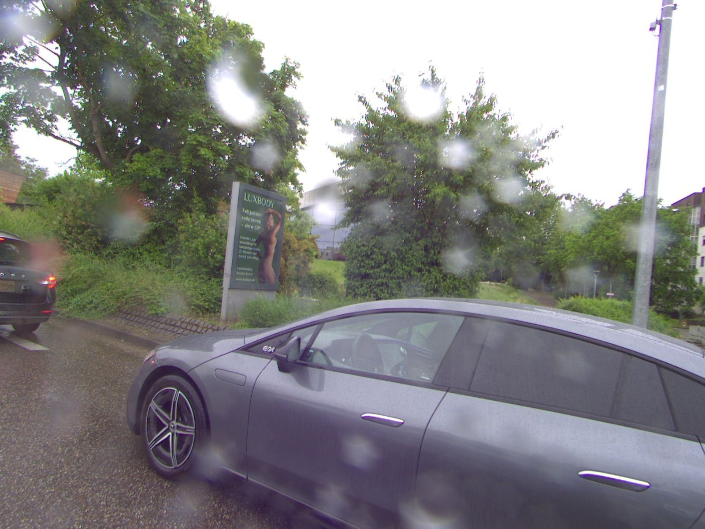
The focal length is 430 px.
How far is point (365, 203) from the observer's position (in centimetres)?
800

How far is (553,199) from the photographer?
7.19m

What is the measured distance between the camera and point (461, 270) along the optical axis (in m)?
7.64

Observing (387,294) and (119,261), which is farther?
(119,261)

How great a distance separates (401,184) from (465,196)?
1037 millimetres

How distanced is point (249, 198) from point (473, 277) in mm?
4464

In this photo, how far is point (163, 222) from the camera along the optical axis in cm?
1065

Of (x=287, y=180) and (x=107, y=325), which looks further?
(x=287, y=180)

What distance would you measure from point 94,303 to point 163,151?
493 cm

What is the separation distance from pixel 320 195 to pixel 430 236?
54159 millimetres

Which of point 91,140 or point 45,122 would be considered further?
point 45,122

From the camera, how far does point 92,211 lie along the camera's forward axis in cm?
1165

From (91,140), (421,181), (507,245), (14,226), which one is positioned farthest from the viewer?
(14,226)

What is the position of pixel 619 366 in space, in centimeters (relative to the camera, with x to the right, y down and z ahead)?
(113, 42, 185)

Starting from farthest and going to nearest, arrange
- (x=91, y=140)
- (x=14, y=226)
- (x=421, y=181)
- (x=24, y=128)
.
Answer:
(x=14, y=226)
(x=24, y=128)
(x=91, y=140)
(x=421, y=181)

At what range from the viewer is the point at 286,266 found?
10.4 meters

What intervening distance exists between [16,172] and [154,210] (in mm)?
70475

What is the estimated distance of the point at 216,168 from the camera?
39.2 feet

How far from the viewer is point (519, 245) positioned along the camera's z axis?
25.1 ft

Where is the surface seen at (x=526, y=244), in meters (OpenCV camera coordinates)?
(3.06, -0.33, 7.72)

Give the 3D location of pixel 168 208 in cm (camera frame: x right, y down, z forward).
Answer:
(-466, -135, 1094)

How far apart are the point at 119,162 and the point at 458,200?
9723 millimetres

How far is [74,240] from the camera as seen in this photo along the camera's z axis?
11284 millimetres
